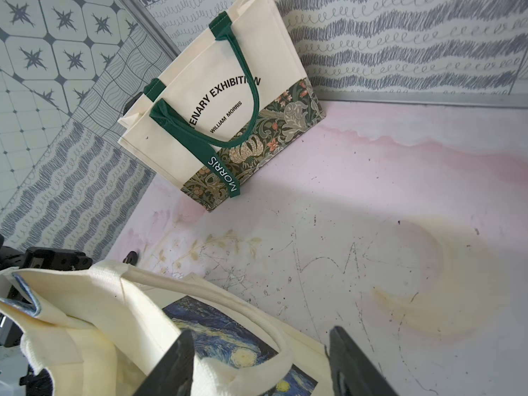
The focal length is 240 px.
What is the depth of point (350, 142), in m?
0.462
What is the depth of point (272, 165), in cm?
53.9
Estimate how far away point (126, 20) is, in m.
0.655
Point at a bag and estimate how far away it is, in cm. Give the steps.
Position in the image: (232, 97)
Edges: (155, 170), (292, 46)
Apparent size = √((292 - 155)² + (170 - 46)²) = 185 px
Real size ≈ 33.5 cm
Distance = focal length · real size / apparent size = 240 · 33.5 / 185 = 43.5 cm
